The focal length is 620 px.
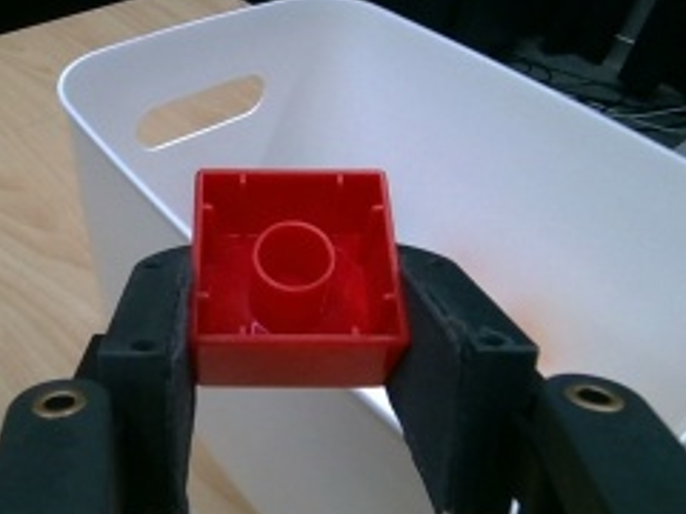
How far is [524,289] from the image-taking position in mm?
336

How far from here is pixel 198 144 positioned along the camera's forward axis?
32.9 cm

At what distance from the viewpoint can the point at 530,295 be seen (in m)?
0.334

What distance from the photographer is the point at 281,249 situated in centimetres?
9.7

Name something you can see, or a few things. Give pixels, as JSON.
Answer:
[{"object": "red block", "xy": [292, 278]}]

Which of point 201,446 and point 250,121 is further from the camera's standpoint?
point 250,121

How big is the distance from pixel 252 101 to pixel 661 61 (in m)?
1.874

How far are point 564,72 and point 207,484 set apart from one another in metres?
2.115

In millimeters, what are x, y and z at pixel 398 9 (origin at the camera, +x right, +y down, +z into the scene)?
(136, -632, 1625)

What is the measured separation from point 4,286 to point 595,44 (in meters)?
2.207

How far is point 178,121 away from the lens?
1.575ft

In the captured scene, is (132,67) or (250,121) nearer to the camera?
(132,67)

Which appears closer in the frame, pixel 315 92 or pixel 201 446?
pixel 201 446

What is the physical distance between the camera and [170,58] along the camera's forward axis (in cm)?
28.4

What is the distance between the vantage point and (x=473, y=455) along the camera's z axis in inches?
3.07

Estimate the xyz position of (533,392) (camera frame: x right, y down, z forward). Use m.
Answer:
(0.021, 0.016, 0.076)

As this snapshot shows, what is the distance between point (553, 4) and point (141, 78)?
6.949 ft

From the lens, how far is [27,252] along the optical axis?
14.07 inches
